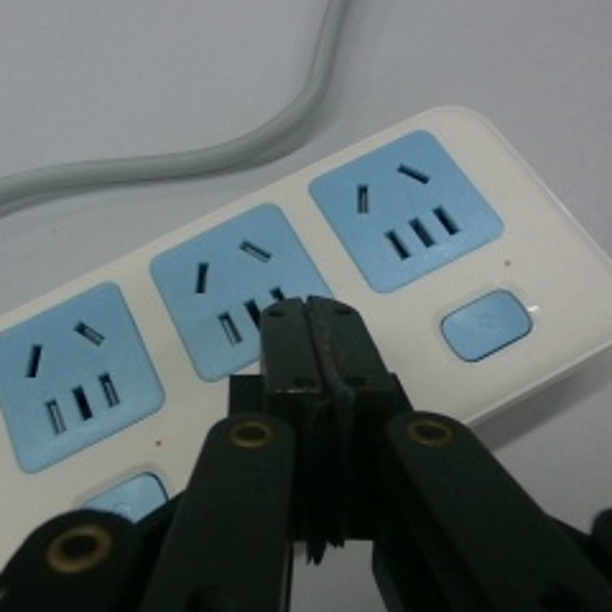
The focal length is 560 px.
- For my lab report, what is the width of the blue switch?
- 1.1 cm.
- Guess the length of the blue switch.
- 1.8 cm.
